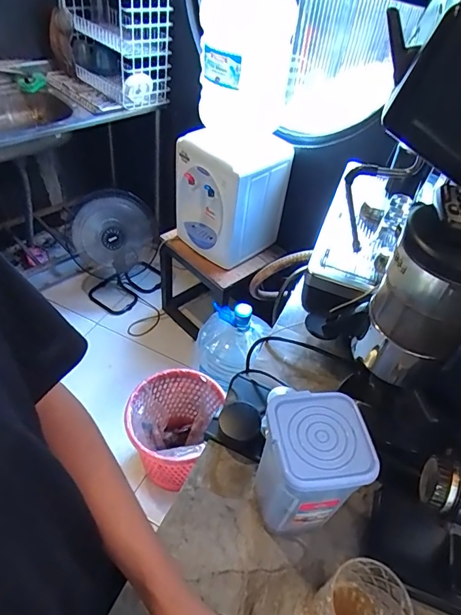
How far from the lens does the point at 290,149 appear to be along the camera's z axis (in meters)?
1.423

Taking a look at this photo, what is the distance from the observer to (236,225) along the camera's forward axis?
1.431 m

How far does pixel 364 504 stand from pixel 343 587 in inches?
4.56

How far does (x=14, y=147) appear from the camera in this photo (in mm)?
1551

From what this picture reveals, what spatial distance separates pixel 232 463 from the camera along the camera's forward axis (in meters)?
0.620

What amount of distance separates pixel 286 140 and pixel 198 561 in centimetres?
130.1

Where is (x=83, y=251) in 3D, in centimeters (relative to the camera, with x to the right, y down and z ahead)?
(-66.7, -25.6, 191.6)

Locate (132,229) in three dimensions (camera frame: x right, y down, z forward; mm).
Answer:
(-431, -343, 1857)

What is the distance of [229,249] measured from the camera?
1545 mm

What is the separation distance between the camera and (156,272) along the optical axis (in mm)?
2184

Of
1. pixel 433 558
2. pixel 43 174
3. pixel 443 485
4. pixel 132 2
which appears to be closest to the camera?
pixel 443 485

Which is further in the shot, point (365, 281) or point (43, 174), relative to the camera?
point (43, 174)

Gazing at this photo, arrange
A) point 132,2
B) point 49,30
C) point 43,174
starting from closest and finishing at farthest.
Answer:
point 132,2
point 49,30
point 43,174

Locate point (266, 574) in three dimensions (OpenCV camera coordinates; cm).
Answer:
(4.4, 33.0, 52.3)

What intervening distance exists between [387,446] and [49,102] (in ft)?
6.104

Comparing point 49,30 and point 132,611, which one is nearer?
point 132,611

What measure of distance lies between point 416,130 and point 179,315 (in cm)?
162.0

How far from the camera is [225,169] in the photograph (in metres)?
1.331

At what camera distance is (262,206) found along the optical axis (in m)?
1.536

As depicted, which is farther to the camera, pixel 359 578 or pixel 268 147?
pixel 268 147

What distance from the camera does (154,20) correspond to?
1463mm

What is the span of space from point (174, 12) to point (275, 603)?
1718mm

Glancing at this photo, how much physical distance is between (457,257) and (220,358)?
1090 millimetres
